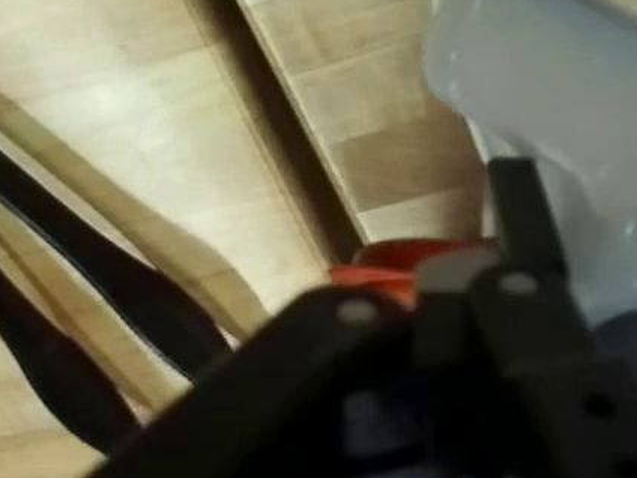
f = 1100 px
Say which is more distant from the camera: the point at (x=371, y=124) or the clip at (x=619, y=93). Farther: the point at (x=371, y=124)
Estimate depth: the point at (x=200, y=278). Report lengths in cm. It's roughly 39.9 cm from the lens.
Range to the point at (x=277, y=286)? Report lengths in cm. Looks like 38.8 cm.
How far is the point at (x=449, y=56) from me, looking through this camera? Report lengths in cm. Its depth is about 16.6 cm.
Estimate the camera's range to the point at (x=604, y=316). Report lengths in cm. Roughly 15.9 cm from the viewpoint.
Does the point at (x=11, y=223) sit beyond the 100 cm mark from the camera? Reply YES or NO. NO.
